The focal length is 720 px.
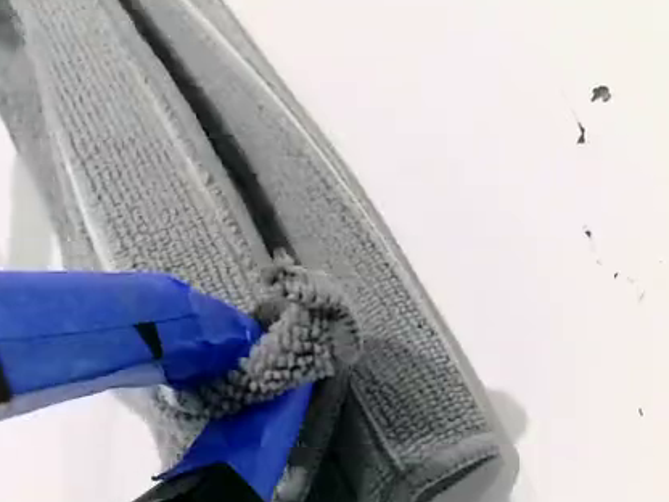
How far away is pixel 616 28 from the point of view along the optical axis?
15.5cm

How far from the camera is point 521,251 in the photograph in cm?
16.2

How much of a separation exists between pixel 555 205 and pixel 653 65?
34 millimetres

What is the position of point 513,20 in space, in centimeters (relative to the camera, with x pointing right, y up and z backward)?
(4.2, 5.4, -17.2)

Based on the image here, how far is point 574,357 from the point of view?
151 mm

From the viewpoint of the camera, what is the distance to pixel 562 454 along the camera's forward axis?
15.0 cm

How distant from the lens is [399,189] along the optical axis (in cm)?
18.7

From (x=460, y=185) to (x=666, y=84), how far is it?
0.163ft

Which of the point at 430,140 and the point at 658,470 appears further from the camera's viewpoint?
the point at 430,140

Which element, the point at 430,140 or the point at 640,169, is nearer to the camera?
the point at 640,169

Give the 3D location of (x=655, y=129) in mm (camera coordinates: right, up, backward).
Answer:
(65, 24, -146)

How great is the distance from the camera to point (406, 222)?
0.607 ft

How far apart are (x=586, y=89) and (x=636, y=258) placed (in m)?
0.039

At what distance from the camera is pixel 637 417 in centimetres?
14.1

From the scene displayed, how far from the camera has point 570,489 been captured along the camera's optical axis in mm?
148

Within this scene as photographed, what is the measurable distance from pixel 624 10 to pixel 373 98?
0.215ft
